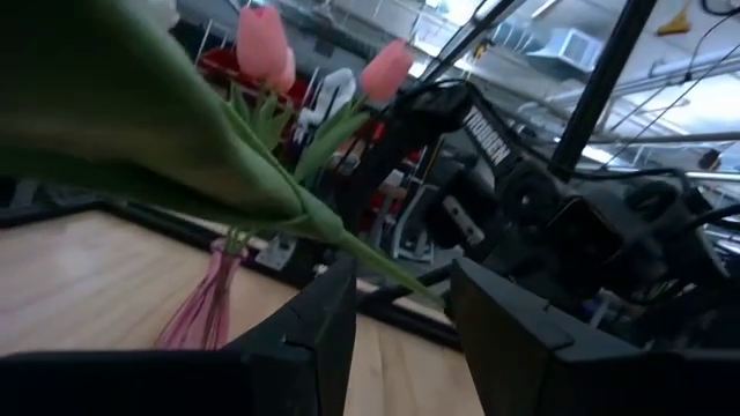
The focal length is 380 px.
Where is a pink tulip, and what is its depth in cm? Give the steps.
Location: (260, 34)
Opposite edges: (237, 44), (285, 42)
Size in the image = √((285 - 237)² + (44 - 42)²) = 48 px
Actual size ≈ 3.3 cm
Distance = focal length × actual size / size in the image = 380 × 3.3 / 48 = 26.1 cm
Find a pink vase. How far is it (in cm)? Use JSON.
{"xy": [197, 328], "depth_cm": 33.0}
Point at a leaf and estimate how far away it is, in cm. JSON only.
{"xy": [322, 148], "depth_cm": 31.9}
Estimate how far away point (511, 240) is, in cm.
26.5
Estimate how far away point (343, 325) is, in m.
0.08
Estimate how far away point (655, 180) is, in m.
0.29
